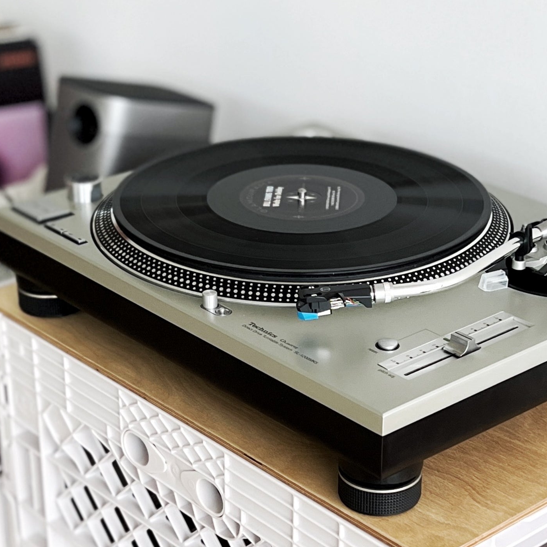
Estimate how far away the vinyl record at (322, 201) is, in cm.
101.6
